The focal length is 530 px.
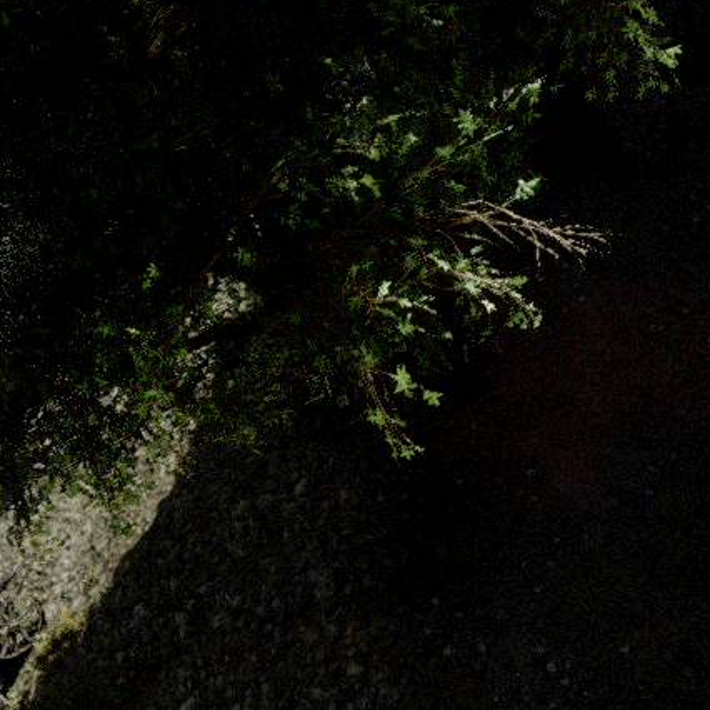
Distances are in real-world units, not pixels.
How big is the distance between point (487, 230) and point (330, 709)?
886 cm

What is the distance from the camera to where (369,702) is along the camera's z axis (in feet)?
21.6

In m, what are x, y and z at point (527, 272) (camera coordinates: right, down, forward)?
(3.01, -1.38, 9.84)

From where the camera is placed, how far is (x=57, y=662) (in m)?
9.38

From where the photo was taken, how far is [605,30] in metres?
4.19

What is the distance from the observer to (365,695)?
21.7 feet

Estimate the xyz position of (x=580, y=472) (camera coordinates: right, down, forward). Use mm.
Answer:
(2976, 1607, 7182)

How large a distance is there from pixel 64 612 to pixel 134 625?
1.90 m

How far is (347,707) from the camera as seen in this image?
6.64 m

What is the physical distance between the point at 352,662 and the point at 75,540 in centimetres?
757

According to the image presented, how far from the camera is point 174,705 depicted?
7.83 metres

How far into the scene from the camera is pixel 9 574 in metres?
10.9

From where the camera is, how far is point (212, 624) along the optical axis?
839cm

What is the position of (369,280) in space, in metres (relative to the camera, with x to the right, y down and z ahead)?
(0.06, -0.35, 2.69)

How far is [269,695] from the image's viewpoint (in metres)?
7.23
